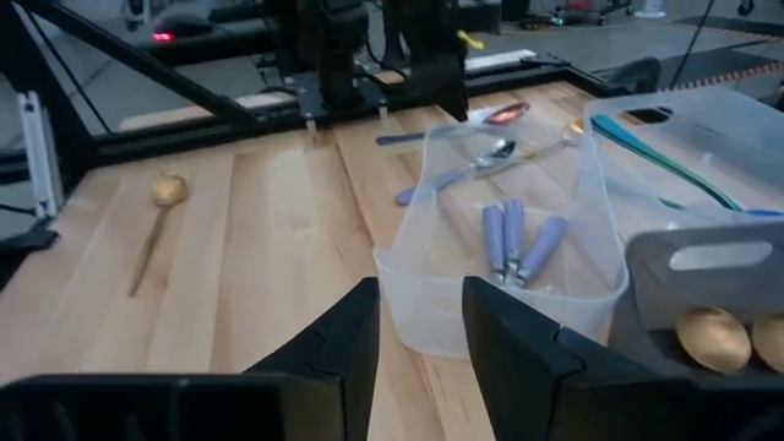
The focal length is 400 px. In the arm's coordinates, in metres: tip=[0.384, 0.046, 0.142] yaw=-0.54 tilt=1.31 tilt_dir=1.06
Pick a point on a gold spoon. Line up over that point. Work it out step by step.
Gold spoon: pixel (712, 332)
Going straight down, the gripper lands: below the picture
Error right in the picture ≈ 0.180 m
Error up in the picture ≈ 0.083 m
Picture right, in the arm's axes = (cos(yaw), sin(yaw)) = (cos(-0.54), sin(-0.54)) = (0.858, -0.514)
Picture up, in the arm's axes = (-sin(yaw), cos(yaw)) = (0.514, 0.858)
Move = error right · picture right + error up · picture up = 0.180 · (0.858, -0.514) + 0.083 · (0.514, 0.858) = (0.197, -0.021) m
Goal = tip + move = (0.384, 0.046) + (0.197, -0.021) = (0.581, 0.025) m
Length of the move = √(0.197² + (-0.021)²) = 0.198 m
Lined up before the move (within 0.02 m)? 0.198 ≥ 0.02, so no
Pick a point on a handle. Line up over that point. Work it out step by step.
Handle: pixel (554, 230)
Going straight down, the gripper lands: below the picture
Error right in the picture ≈ 0.120 m
Error up in the picture ≈ 0.199 m
Picture right, in the arm's axes = (cos(yaw), sin(yaw)) = (cos(-0.54), sin(-0.54)) = (0.858, -0.514)
Picture up, in the arm's axes = (-sin(yaw), cos(yaw)) = (0.514, 0.858)
Move = error right · picture right + error up · picture up = 0.120 · (0.858, -0.514) + 0.199 · (0.514, 0.858) = (0.205, 0.109) m
Goal = tip + move = (0.384, 0.046) + (0.205, 0.109) = (0.589, 0.155) m
Length of the move = √(0.205² + 0.109²) = 0.232 m
Lined up before the move (within 0.02 m)? 0.232 ≥ 0.02, so no
